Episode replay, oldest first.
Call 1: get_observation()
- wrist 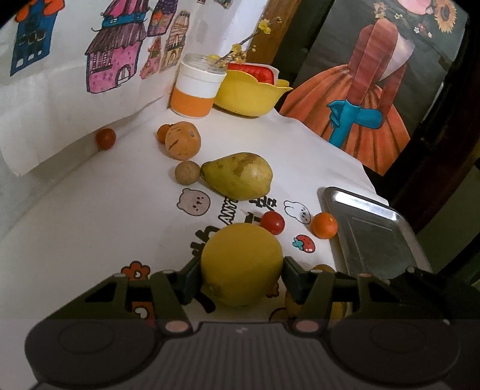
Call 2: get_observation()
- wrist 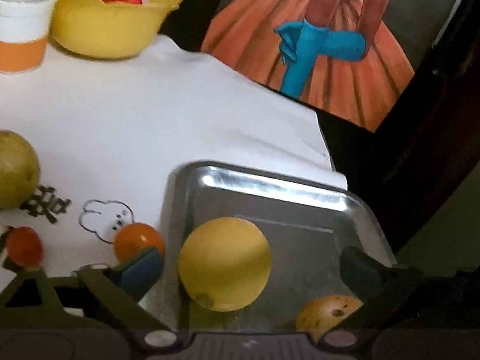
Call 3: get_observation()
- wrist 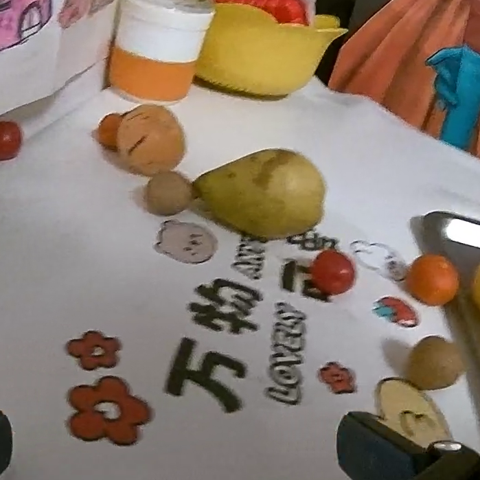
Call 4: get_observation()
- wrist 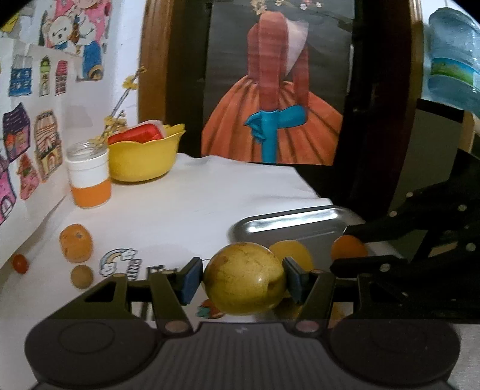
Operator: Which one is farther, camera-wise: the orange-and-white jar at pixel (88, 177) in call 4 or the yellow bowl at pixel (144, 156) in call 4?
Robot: The yellow bowl
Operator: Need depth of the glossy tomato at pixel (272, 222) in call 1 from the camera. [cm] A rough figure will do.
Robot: 22 centimeters
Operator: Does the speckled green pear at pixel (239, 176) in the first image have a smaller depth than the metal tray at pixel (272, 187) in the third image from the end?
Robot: Yes
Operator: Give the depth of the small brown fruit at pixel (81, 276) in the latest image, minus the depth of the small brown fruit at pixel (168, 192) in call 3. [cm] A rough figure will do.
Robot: -10 centimeters
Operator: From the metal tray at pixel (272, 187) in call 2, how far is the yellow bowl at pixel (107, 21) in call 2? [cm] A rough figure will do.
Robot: 28 centimeters
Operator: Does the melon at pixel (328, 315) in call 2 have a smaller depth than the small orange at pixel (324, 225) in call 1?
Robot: Yes
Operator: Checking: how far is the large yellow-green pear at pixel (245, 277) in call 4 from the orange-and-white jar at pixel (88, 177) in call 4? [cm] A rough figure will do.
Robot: 32 centimeters
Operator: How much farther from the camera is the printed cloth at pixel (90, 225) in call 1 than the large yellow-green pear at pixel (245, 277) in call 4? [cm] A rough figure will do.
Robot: 3 centimeters
